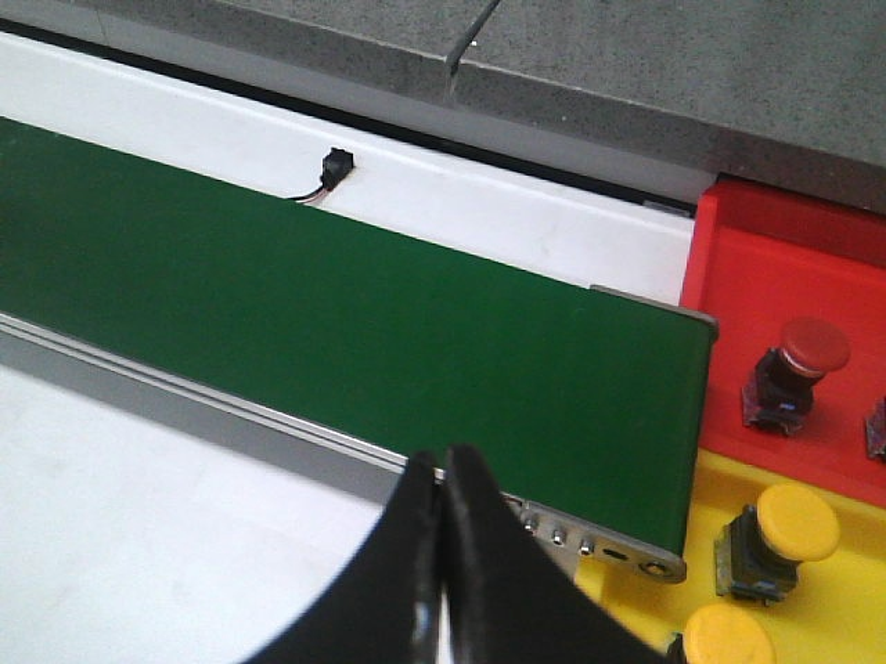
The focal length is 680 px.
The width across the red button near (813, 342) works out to 3.5 cm.
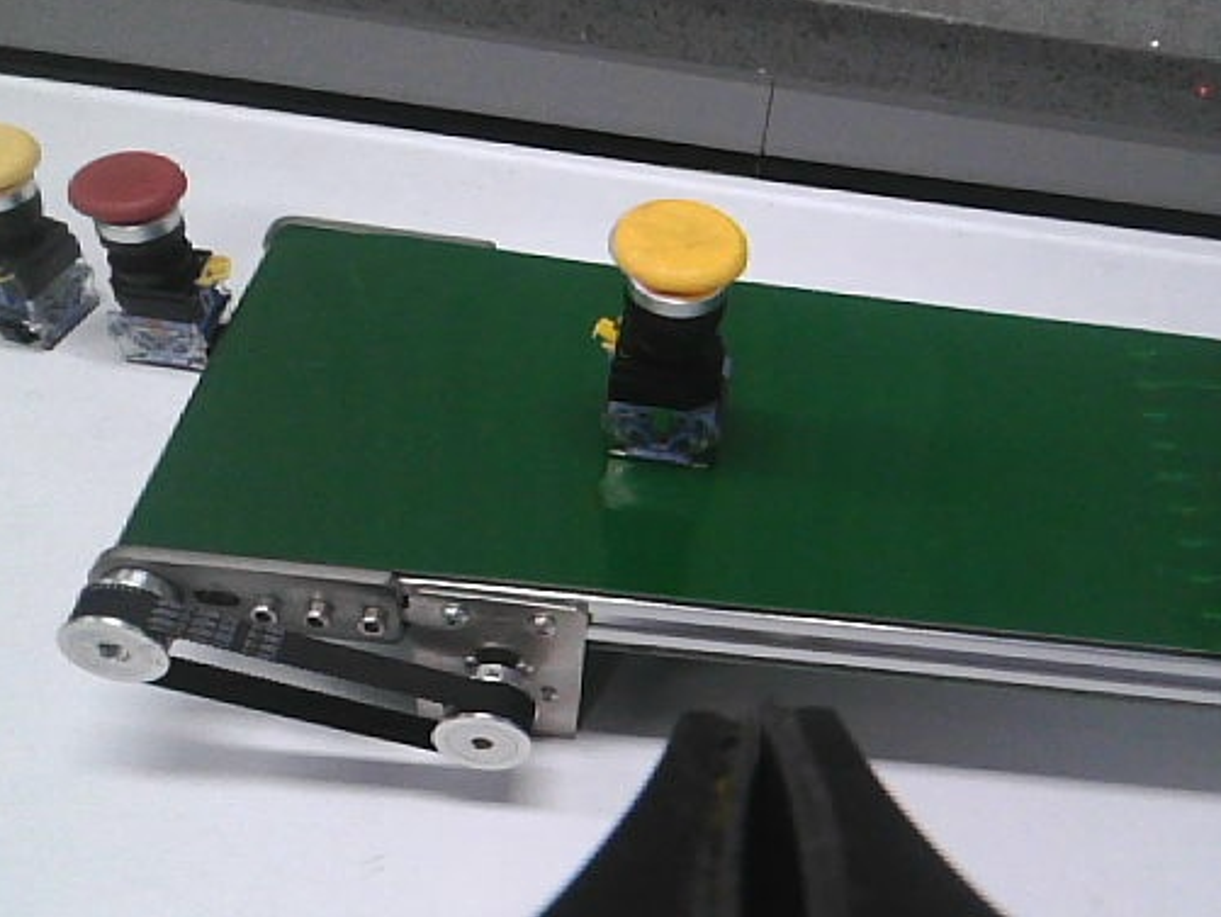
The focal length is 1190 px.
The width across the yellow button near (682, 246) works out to 3.7 cm.
